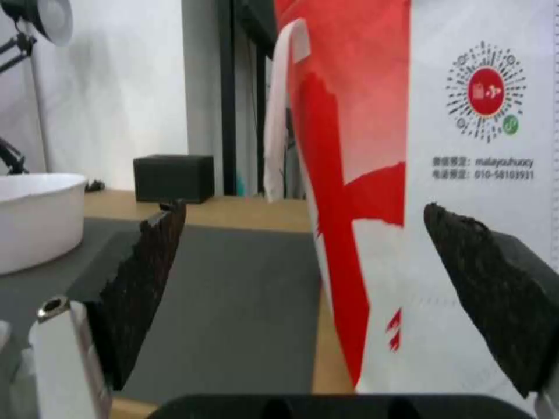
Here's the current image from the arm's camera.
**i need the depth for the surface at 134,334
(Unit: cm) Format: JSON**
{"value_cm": 8.7}

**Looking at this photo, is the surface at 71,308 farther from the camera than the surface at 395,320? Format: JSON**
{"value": false}

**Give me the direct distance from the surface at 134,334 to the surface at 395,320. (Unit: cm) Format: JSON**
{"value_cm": 17.7}

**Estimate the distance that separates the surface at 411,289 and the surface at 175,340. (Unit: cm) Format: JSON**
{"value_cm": 26.4}

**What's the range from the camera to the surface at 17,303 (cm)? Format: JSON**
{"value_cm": 38.4}

